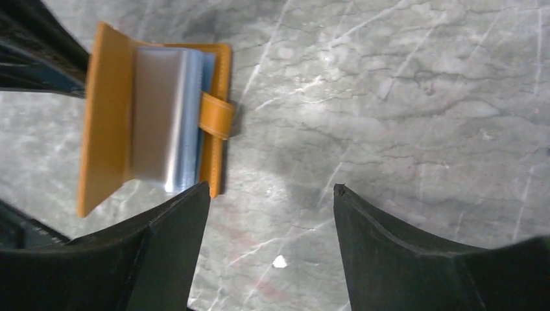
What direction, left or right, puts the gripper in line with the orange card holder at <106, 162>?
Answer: left
